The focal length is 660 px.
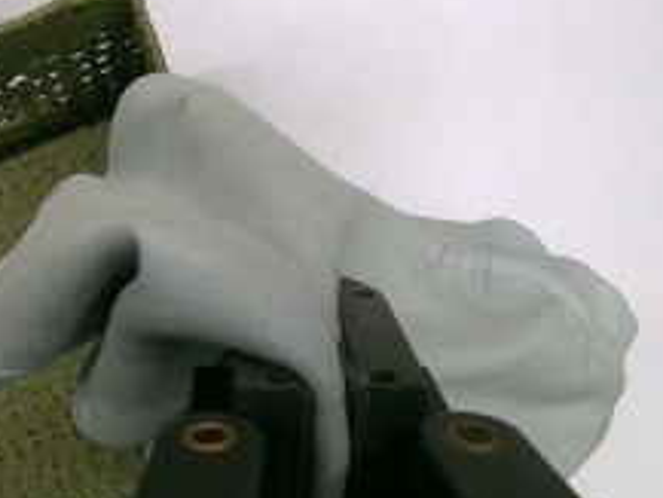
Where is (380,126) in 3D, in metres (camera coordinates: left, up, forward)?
(-0.030, 0.079, 0.449)

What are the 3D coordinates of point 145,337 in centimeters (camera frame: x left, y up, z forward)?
(2.8, -1.3, 9.7)

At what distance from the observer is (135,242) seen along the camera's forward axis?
89 millimetres

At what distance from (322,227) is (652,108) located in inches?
17.69

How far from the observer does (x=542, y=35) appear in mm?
482

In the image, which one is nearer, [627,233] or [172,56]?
[172,56]

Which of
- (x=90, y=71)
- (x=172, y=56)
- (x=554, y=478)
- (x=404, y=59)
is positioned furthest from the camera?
(x=404, y=59)

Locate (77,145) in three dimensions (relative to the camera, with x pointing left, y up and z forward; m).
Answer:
(0.159, 0.066, 0.401)

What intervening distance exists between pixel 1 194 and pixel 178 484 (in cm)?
38.1

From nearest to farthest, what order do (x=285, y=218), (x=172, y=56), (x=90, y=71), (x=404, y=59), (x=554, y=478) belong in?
(x=554, y=478) → (x=285, y=218) → (x=90, y=71) → (x=172, y=56) → (x=404, y=59)

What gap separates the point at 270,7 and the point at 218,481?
431mm

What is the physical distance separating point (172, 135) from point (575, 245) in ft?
1.279

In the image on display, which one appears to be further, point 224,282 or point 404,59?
point 404,59

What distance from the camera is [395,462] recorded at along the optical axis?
8.3 cm

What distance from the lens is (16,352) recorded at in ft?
0.379

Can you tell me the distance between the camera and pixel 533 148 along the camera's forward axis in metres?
0.465

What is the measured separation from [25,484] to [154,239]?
34.4 cm

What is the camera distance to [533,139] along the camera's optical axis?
0.466 metres

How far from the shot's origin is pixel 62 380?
1.230 ft

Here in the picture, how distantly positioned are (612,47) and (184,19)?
0.290 meters

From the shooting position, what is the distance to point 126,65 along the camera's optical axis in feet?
1.225

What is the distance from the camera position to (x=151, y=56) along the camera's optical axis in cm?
31.5
